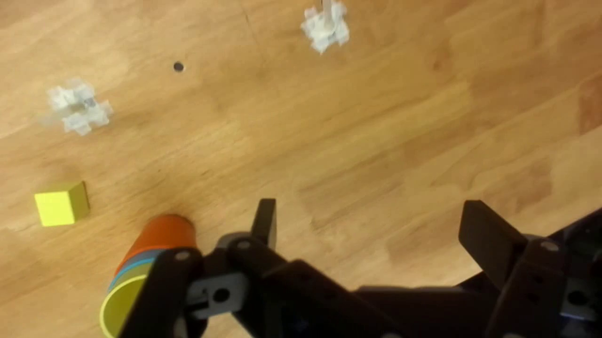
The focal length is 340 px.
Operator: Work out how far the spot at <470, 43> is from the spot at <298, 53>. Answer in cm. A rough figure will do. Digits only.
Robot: 20
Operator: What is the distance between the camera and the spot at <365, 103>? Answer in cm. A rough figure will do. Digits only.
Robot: 40
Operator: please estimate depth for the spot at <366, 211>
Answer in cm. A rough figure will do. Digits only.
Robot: 45
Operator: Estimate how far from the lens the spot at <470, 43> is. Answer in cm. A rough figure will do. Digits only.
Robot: 40
